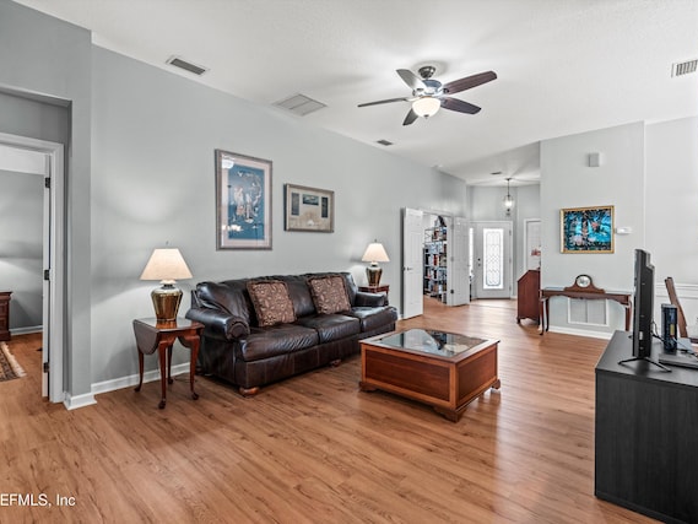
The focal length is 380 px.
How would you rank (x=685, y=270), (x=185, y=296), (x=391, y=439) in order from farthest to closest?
(x=685, y=270) > (x=185, y=296) > (x=391, y=439)

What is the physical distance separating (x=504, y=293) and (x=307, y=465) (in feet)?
30.2

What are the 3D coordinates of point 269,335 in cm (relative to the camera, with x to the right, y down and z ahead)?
(-72, 66, 337)

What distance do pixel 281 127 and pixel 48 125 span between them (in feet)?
8.28

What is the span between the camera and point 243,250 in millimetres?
4382

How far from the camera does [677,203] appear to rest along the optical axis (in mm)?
5385

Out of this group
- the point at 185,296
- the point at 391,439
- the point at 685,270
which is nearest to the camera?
the point at 391,439

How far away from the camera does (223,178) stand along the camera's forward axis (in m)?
4.14

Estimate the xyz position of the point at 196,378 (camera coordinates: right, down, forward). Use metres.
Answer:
(-1.48, 1.13, 3.60)

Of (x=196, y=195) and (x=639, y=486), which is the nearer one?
(x=639, y=486)

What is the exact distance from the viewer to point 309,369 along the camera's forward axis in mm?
3829

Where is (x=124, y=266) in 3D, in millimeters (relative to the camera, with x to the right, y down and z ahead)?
(-2060, 46, 3377)

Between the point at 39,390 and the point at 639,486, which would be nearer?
the point at 639,486

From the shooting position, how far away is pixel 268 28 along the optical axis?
301 cm

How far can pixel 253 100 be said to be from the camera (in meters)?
4.40

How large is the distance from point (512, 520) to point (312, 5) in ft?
11.0

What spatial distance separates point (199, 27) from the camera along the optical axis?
299 cm

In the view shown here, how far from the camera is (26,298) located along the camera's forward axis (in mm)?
5571

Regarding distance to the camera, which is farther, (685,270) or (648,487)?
(685,270)

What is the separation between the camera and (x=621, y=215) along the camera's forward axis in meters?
5.52

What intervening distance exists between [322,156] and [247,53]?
2168 mm

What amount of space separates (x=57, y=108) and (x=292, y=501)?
11.2 feet

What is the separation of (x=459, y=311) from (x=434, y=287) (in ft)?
6.50
